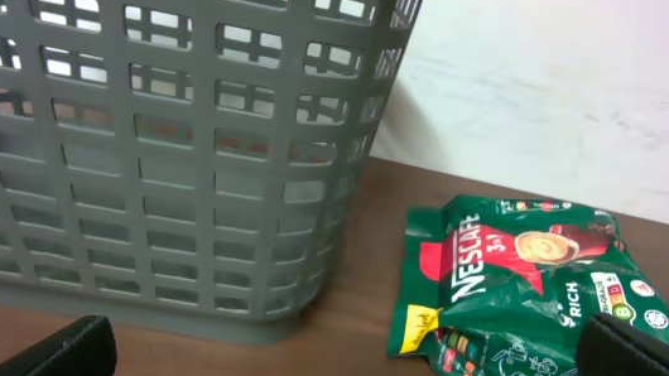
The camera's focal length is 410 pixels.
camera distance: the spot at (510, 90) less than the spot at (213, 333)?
nope
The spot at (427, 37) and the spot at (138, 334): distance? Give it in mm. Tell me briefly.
Around 476 mm, point to point.
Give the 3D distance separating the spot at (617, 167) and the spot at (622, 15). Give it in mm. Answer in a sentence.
They're about 211 mm apart.
